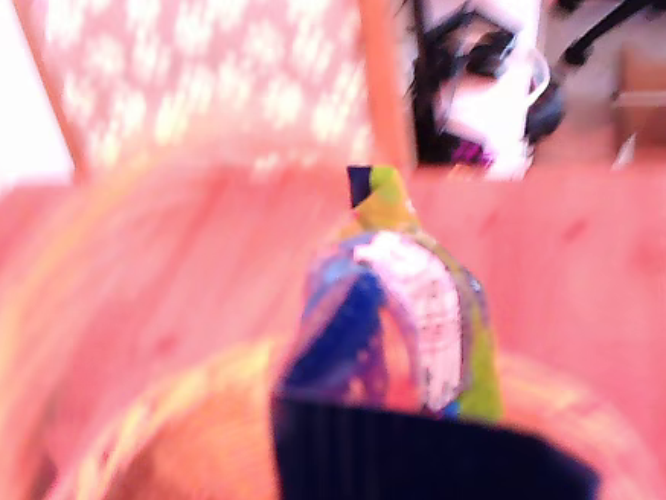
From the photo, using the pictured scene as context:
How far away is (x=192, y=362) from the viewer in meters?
0.470

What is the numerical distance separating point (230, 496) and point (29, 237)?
0.414 m

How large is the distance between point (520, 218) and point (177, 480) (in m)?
0.329

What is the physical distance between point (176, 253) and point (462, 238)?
23.3 centimetres

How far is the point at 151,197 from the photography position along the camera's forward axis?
64.8 cm

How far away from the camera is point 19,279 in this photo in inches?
23.12

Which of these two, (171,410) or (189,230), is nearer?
(171,410)

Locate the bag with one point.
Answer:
(389, 322)

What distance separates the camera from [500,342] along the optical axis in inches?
16.80

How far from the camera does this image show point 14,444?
0.447m

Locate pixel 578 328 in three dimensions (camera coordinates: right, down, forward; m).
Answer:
(0.154, 0.049, 0.424)

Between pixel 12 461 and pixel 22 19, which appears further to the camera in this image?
pixel 22 19

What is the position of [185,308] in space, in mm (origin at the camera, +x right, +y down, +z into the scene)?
(-109, 44, 516)

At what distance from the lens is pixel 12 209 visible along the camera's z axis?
0.678m

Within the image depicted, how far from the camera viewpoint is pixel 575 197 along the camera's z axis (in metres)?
0.524

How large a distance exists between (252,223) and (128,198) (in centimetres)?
13.9

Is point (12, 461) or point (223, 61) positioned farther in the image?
point (223, 61)

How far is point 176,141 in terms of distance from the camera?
66.5 cm
